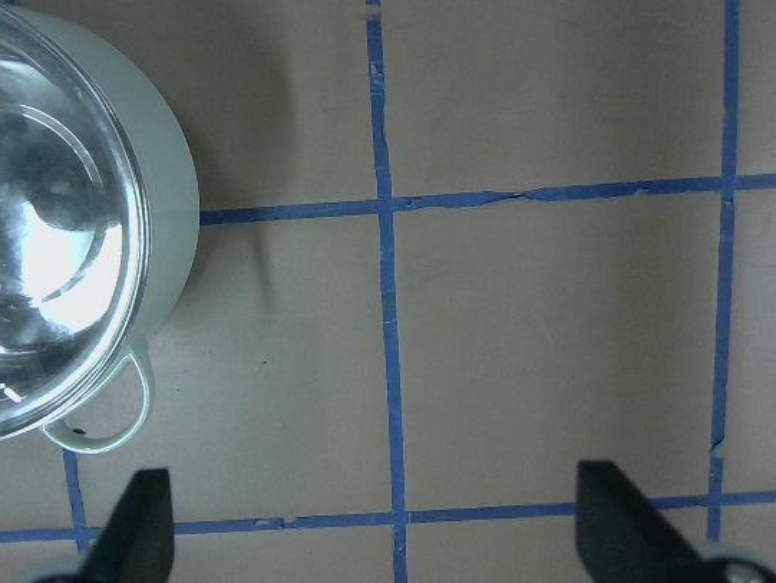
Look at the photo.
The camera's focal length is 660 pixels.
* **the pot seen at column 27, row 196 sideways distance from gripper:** Left: 7.9 inches.
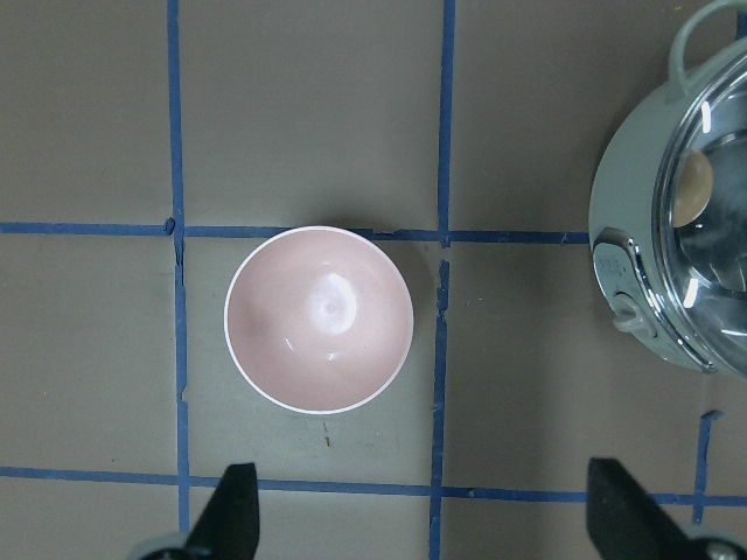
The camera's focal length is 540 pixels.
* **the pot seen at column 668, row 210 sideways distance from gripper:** Right: 6.9 inches.
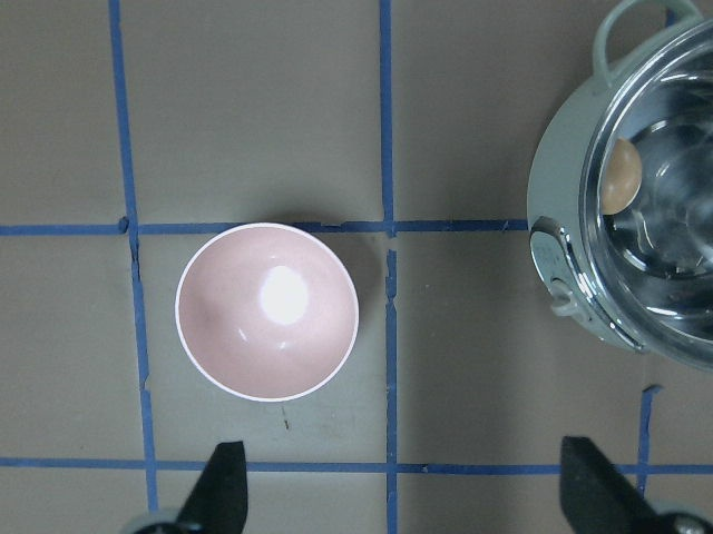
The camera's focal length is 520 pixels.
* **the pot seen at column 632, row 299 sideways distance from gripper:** Right: 7.1 inches.
